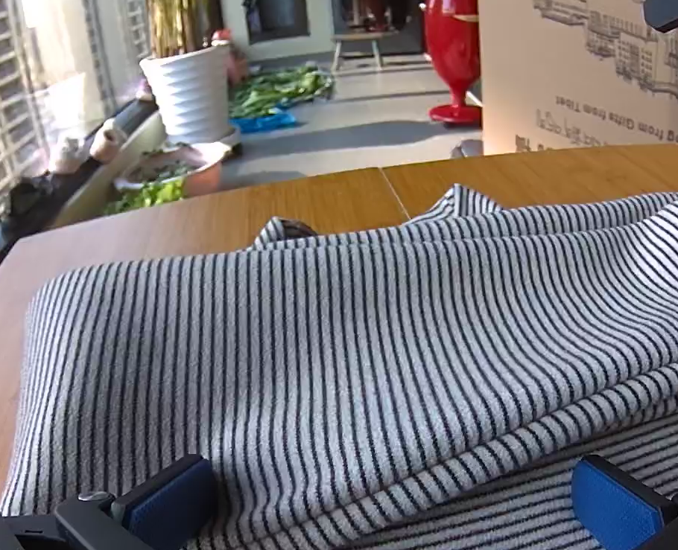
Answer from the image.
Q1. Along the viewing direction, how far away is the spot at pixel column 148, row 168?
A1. 167 centimetres

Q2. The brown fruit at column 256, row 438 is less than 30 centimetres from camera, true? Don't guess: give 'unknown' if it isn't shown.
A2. unknown

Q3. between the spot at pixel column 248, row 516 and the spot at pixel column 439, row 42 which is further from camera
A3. The spot at pixel column 439, row 42

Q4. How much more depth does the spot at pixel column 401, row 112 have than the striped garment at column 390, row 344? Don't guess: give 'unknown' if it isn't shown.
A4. 221 centimetres

